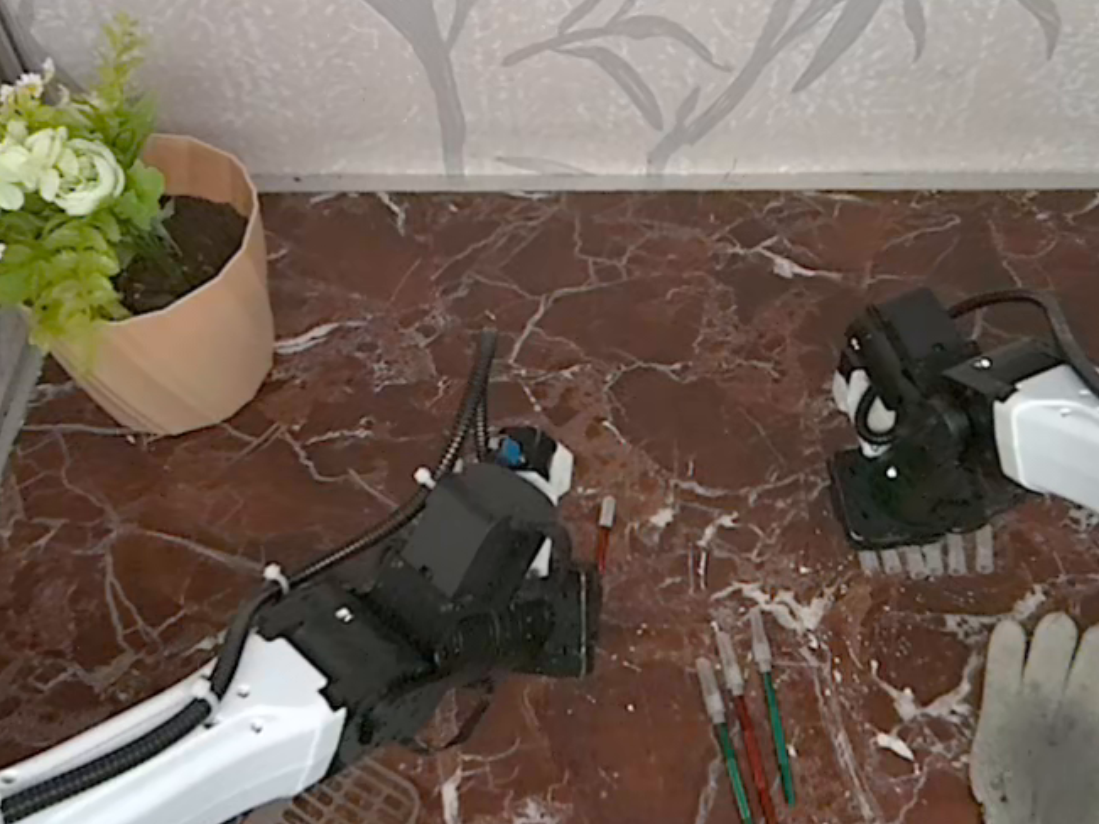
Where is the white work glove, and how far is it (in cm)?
(1064, 806), 84.9 cm
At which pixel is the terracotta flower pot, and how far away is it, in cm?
(194, 340), 91.6 cm
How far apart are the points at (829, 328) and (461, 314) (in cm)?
33.5
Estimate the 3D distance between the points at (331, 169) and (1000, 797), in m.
0.833
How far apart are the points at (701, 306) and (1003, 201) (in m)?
0.332
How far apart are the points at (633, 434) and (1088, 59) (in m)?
0.561
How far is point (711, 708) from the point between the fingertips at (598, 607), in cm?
13.2
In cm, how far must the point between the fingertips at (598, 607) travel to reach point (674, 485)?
20.0
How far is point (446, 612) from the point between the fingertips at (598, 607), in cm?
22.7
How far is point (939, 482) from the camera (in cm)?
78.1
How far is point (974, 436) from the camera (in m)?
0.702
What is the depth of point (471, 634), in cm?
67.4
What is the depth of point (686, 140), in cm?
124.0
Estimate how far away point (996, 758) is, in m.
0.871
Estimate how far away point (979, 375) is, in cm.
70.3
